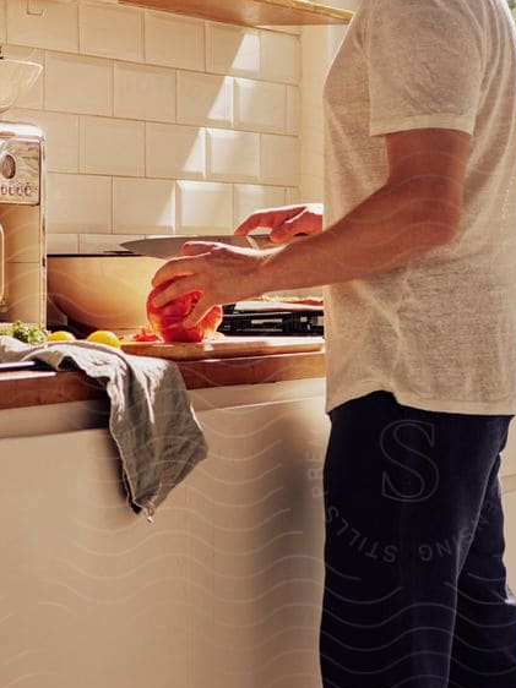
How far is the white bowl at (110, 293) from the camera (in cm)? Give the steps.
Endpoints: (46, 270), (157, 270)
Physical size ≈ 16.5 cm
Size in the image = 157 - 46 = 111 px
Focal length ≈ 1980 px
Depth = focal length · physical size / size in the image = 1980 · 16.5 / 111 = 294.3 cm
